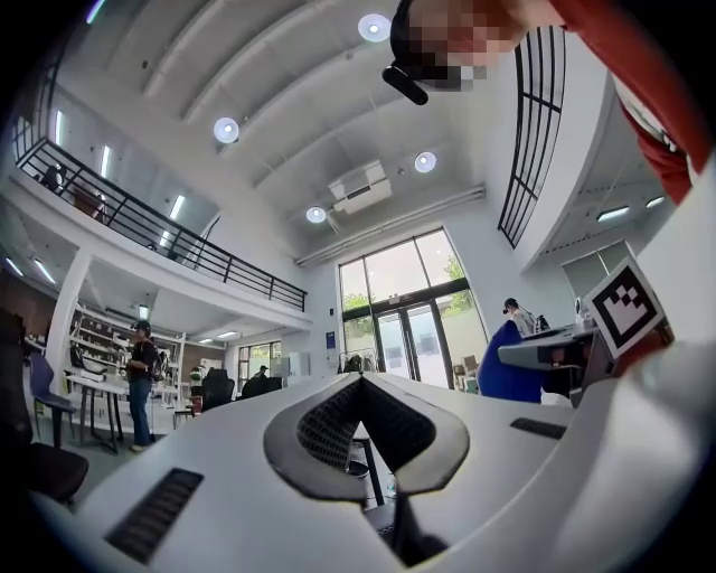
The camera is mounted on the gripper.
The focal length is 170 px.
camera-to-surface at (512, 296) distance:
2.99 meters.
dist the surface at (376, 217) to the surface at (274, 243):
3.22 meters.
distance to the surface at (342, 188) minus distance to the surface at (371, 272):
-1.19 meters.
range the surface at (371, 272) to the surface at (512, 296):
3.71 meters.
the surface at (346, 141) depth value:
3.44 meters.
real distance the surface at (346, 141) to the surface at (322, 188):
1.48 meters.
